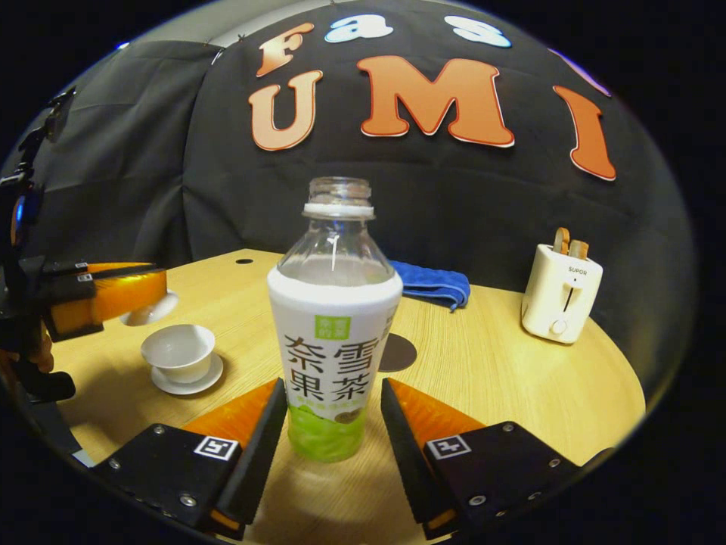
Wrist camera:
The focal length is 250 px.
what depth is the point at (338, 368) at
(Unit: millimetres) Roughly 92 mm.
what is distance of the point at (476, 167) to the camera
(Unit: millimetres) The point at (476, 167) sits about 443 mm away.
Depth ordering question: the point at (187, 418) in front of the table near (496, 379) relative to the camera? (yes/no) Yes
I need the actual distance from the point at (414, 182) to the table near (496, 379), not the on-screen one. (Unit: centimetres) Looks like 46 cm.
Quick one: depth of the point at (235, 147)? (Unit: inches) 23 in from the camera.
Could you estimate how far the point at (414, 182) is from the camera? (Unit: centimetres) It's roughly 51 cm from the lens.
